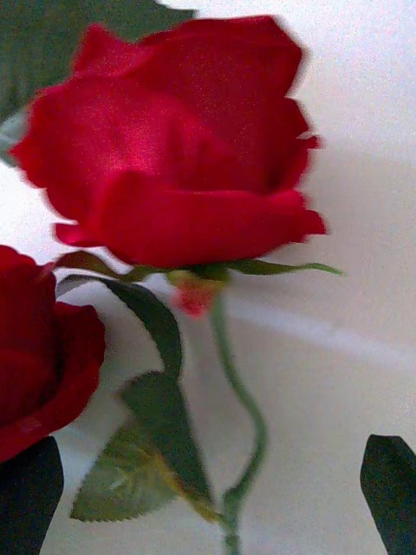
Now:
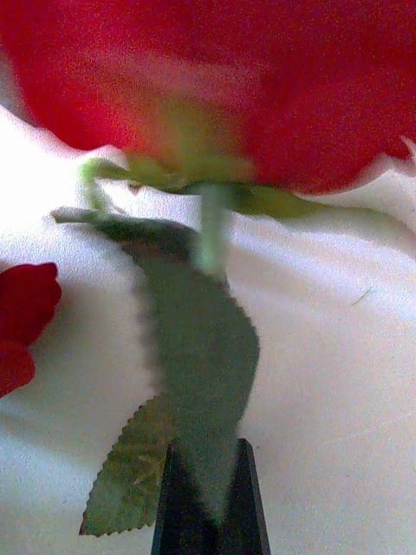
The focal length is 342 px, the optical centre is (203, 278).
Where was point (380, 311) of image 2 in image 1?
[345, 342]
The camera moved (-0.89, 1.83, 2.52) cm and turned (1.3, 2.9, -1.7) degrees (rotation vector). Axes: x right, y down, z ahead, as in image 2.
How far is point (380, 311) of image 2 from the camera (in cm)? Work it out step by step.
Match in image 1: (345, 342)
Lens distortion: small
With the camera's turn undone = (345, 342) rotated by (-1.3, -2.9, 1.7) degrees = (324, 353)
Disparity in x = 324 - 380 = -56 px
Pixels from centre = 324 - 203 = 121 px
Depth = (focal length · move right - pixels from centre · move ahead) / disparity = (342 · (-0.89) - 121 · 2.52) / (-56) = (-304.38 - 304.92) / (-56) = -609.3 / (-56) = 10.9 cm
